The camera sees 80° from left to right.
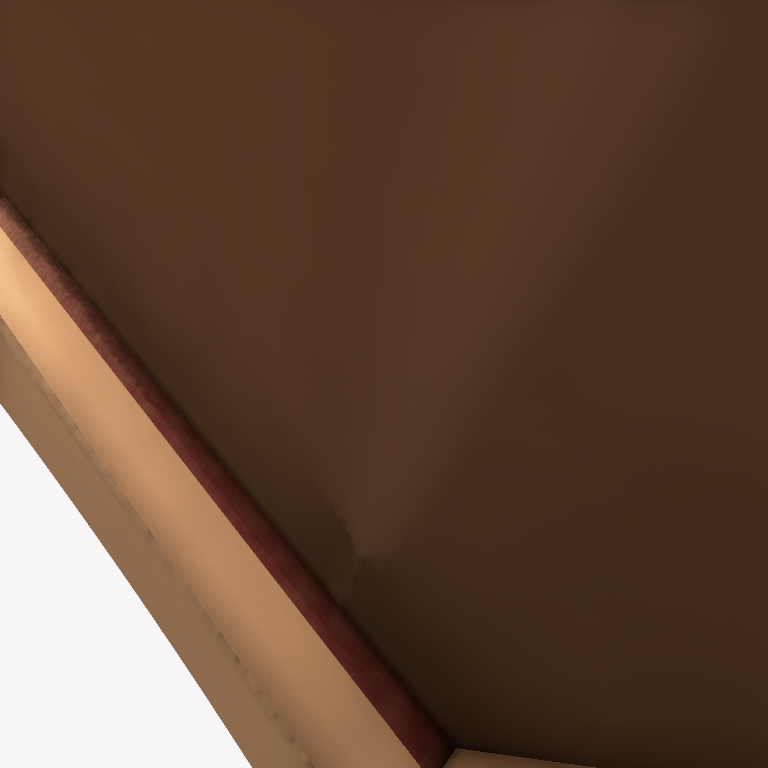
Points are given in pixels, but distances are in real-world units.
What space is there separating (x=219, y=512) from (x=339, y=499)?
15.46 inches

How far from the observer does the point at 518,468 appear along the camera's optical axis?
23.5cm

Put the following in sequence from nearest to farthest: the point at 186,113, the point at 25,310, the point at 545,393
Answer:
the point at 545,393
the point at 186,113
the point at 25,310

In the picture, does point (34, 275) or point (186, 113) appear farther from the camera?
point (34, 275)

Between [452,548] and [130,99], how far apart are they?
1.359 feet

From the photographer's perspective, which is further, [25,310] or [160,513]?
[25,310]

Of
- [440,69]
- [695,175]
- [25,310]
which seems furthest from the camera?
[25,310]

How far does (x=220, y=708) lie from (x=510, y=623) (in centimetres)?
36.1

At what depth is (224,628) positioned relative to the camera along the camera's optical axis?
665 millimetres

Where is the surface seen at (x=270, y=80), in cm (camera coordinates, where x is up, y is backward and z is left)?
(14.8, -22.3, 5.5)

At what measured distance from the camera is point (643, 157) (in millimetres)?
128

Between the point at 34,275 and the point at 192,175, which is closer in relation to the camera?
the point at 192,175

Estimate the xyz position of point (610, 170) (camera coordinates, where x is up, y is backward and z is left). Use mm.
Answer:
(64, -136, -67)

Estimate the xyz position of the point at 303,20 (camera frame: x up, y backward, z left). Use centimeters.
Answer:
(15.1, -19.0, 3.4)

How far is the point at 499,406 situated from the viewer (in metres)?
0.222

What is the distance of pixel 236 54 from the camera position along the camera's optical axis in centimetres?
23.1

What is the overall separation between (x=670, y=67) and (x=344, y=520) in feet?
1.457

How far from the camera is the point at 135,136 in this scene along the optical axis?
0.373 meters

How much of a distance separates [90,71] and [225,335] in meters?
0.238

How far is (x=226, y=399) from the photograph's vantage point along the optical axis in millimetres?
579

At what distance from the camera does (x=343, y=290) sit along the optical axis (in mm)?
268

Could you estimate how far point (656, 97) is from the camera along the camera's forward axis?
11.9 cm

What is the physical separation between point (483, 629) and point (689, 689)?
0.164 metres
